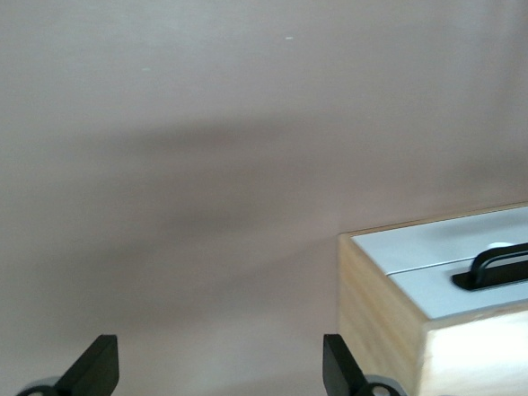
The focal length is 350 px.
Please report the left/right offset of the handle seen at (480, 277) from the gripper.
26.1 cm right.
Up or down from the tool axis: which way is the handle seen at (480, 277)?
Down.
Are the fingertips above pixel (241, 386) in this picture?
Yes.
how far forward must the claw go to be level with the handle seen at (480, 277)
19.9 cm.
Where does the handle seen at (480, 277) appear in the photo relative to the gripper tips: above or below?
Above.
